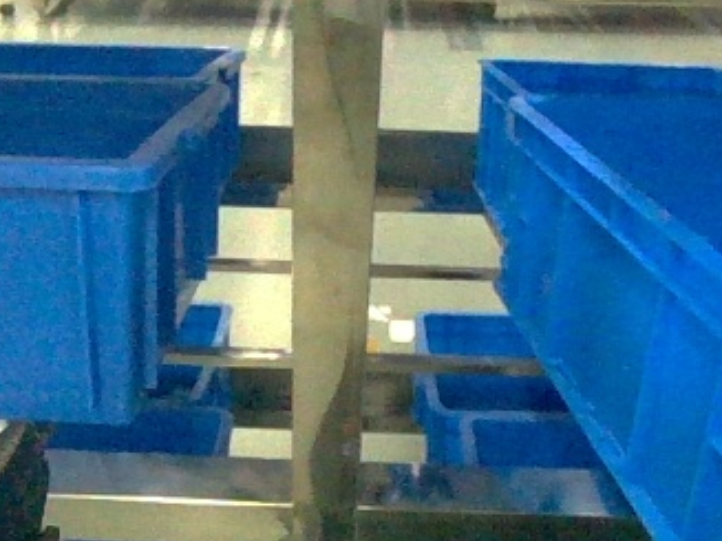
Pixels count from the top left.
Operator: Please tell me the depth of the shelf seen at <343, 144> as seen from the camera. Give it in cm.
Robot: 40.4 centimeters.
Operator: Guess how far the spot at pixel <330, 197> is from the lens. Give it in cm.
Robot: The depth is 41.7 centimeters.
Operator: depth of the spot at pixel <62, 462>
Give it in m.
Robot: Approximately 0.537 meters.
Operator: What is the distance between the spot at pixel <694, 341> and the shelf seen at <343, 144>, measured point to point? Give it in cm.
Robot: Somewhere around 19.5 centimeters.
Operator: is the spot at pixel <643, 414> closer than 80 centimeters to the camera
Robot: Yes.
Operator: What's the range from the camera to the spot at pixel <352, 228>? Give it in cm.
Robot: The camera is 42.4 centimeters from the spot at pixel <352, 228>.
